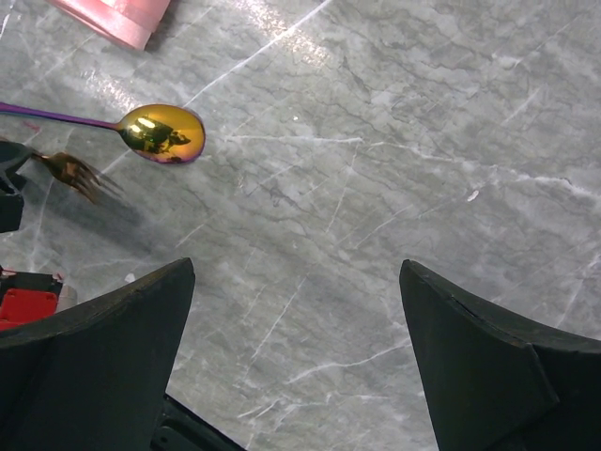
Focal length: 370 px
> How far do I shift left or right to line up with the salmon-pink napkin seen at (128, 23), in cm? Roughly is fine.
left 11 centimetres
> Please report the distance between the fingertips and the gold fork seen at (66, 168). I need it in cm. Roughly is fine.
23 centimetres
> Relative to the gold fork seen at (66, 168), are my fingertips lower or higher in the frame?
lower
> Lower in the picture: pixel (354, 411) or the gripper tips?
pixel (354, 411)
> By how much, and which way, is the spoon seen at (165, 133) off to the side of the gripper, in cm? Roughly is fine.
left 9 centimetres
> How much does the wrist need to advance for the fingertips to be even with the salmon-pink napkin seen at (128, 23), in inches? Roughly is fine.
6 inches
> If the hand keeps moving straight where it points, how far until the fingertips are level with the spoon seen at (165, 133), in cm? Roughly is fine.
12 centimetres
